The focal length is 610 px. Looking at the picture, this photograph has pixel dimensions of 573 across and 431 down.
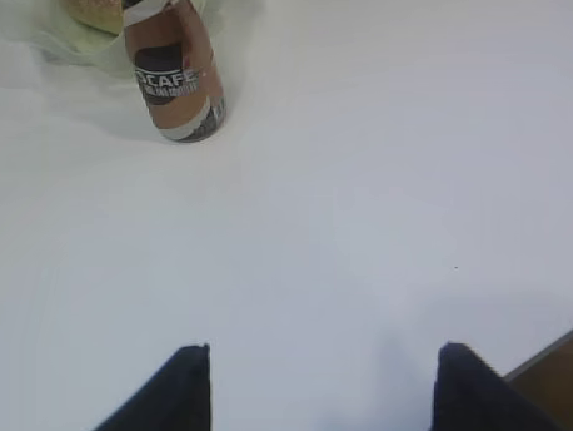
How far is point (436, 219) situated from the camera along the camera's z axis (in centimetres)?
40.3

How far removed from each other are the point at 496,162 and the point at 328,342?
0.179 m

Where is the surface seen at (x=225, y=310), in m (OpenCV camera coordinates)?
(-0.037, 0.058, 0.380)

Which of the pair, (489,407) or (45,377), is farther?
(45,377)

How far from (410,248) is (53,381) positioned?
0.753 ft

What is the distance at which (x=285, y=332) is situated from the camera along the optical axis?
365 mm

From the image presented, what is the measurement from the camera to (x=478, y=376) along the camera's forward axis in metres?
0.101

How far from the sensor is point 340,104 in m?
0.482

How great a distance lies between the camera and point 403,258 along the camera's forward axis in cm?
38.7

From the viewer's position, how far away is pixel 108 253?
1.370 ft

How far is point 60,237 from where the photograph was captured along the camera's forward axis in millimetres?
431

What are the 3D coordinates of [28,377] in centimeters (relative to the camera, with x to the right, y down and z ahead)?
(-15.1, 9.5, 36.8)

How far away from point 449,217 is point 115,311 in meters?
0.222

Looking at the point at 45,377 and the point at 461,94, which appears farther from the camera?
the point at 461,94

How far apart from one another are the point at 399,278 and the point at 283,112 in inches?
6.91

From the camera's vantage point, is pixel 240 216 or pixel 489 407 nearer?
pixel 489 407

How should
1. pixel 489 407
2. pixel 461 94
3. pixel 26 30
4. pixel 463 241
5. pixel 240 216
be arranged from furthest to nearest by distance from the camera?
pixel 26 30 → pixel 461 94 → pixel 240 216 → pixel 463 241 → pixel 489 407

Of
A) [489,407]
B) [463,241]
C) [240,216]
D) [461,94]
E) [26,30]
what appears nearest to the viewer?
[489,407]

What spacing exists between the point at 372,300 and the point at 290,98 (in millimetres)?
194

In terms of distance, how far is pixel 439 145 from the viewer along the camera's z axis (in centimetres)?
44.3

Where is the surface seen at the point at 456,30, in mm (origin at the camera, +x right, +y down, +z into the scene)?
(144, -156, 521)

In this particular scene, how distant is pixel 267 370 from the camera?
0.352 metres

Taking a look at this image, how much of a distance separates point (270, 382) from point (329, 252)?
9.3 cm
